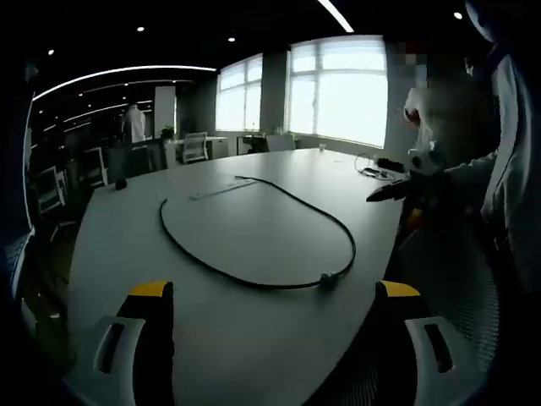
**Question:** Compute the depth of pixel [357, 244] in camera coordinates. Measure in millimeters.
**Answer:** Around 377 mm.

**Question:** Pixel [346, 238] — depth, in millimeters?
**Answer:** Around 401 mm.

**Question:** Is pixel [215, 178] farther from the camera than pixel [288, 133], or is it the other way around?
**Answer:** Pixel [288, 133].

**Question:** Measure the straight-line distance from pixel [155, 271] to pixel [215, 178]. Measure in millimeters.
**Answer:** Around 582 mm.

**Question:** What's the distance to pixel [155, 271] from the camera position, in millimeters?
**Answer:** Around 261 mm.

**Question:** Which one is more in the foreground, pixel [281, 351] or pixel [322, 170]?
**Answer:** Pixel [281, 351].

